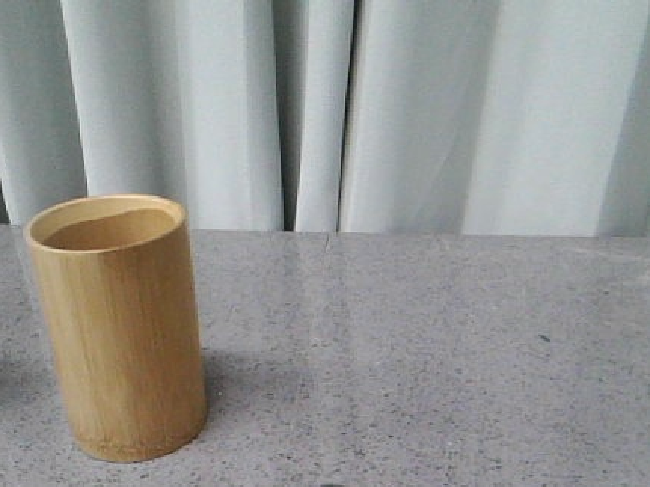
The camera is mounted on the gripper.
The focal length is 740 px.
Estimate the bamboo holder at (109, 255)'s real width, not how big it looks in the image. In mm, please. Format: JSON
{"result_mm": 75}
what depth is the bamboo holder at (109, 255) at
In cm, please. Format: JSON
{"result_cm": 34.9}
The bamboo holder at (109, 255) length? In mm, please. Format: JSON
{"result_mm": 147}
